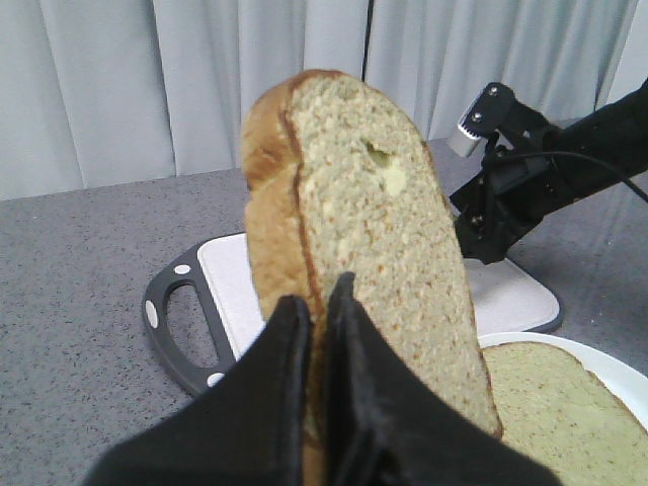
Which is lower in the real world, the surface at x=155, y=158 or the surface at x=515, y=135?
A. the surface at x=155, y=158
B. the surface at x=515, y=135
A.
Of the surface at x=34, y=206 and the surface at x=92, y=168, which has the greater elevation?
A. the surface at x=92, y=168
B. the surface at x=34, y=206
A.
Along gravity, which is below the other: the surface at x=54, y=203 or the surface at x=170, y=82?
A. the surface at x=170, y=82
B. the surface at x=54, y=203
B.
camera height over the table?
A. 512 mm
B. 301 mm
B.
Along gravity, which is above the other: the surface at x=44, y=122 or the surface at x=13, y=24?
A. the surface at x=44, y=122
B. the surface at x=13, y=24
B.
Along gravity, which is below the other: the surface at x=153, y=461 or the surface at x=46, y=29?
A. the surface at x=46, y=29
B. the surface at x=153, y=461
A.
